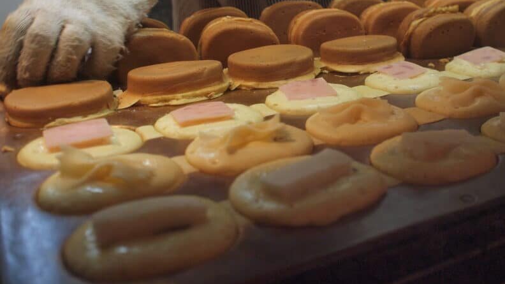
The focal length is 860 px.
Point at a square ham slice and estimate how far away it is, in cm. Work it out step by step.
Pixel: (307, 175)
Edges: (266, 189), (351, 159)
Size in pixels = sqrt((351 - 266)^2 + (189 - 159)^2) = 90 px
True size: about 4.8 cm
Distance from the camera = focal length * true size / size in pixels = 860 * 4.8 / 90 = 45.9 cm
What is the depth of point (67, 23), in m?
0.611
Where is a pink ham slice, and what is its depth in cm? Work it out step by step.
Pixel: (432, 143)
Edges: (400, 148), (473, 136)
Size in pixels = sqrt((473 - 400)^2 + (148 - 136)^2) = 74 px
True size: about 4.4 cm
Distance from the camera = focal length * true size / size in pixels = 860 * 4.4 / 74 = 51.1 cm
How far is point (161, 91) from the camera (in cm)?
64.0
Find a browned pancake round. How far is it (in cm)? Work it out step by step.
Pixel: (57, 103)
Edges: (6, 110), (113, 94)
Size in pixels = sqrt((113 - 6)^2 + (110 - 94)^2) = 108 px
True size: about 7.5 cm
Distance from the camera = focal length * true size / size in pixels = 860 * 7.5 / 108 = 59.7 cm
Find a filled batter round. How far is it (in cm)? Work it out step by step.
Pixel: (150, 238)
Edges: (63, 256), (236, 221)
Size in pixels = sqrt((236 - 63)^2 + (256 - 221)^2) = 177 px
True size: about 8.7 cm
Distance from the camera = focal length * true size / size in pixels = 860 * 8.7 / 177 = 42.3 cm
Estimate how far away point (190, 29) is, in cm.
75.8
